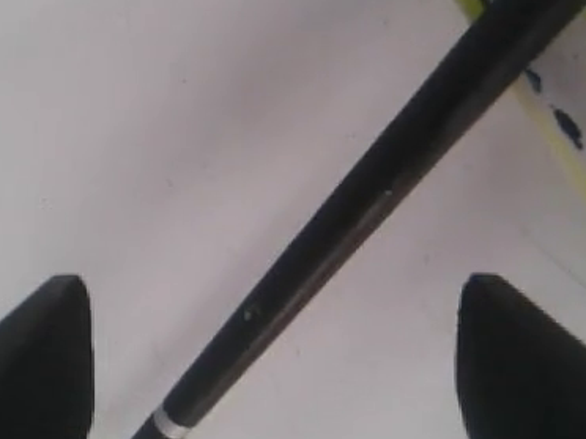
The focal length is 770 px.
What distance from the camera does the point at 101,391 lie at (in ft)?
0.825

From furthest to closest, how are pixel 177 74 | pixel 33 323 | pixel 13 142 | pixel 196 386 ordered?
1. pixel 13 142
2. pixel 177 74
3. pixel 196 386
4. pixel 33 323

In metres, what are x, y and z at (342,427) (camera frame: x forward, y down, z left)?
(0.206, 0.052, -0.012)

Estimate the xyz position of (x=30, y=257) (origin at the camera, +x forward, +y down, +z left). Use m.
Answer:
(0.252, 0.012, 0.085)

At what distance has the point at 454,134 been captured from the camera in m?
0.141

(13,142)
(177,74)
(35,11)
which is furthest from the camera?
(13,142)

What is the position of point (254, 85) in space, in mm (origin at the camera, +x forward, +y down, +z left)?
(188, -33, 9)

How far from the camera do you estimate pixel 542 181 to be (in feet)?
0.516

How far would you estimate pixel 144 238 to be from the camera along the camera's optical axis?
223 millimetres

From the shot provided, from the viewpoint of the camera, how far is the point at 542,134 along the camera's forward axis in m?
0.153

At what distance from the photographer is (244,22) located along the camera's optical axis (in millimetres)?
184

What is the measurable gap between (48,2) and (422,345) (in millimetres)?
139

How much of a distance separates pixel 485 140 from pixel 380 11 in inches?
1.40

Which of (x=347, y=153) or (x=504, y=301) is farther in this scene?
(x=347, y=153)

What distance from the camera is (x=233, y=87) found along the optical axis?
0.192 metres

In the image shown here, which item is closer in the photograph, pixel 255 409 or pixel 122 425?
pixel 255 409

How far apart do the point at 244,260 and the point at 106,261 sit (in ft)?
0.170

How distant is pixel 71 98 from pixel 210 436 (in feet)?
0.346

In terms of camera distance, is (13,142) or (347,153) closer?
(347,153)

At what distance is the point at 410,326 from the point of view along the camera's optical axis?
0.186m

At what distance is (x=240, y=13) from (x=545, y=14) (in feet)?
0.265

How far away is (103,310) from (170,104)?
73mm

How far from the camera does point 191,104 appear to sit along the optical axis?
0.657 feet
